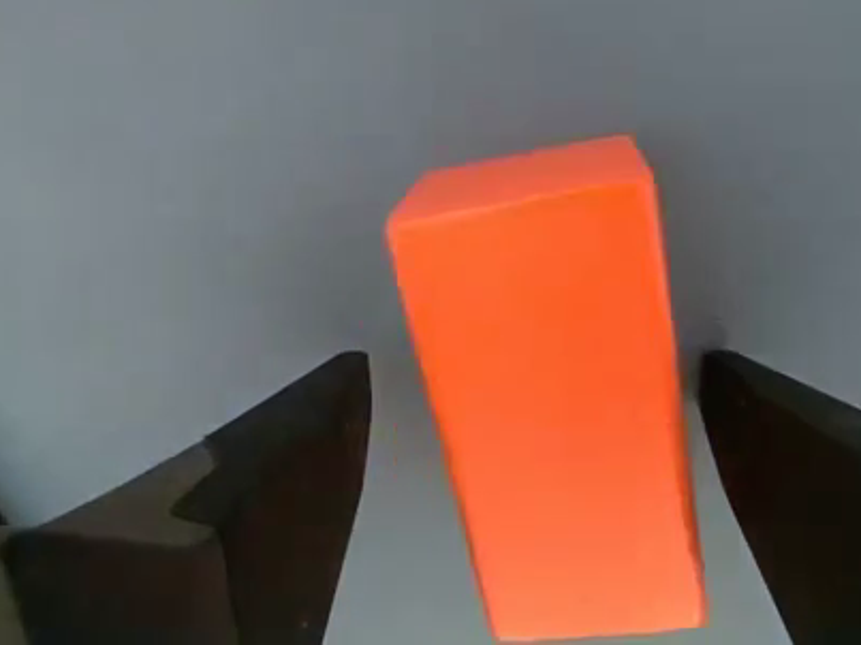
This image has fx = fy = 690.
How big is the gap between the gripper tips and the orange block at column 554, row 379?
roughly 2.4 cm
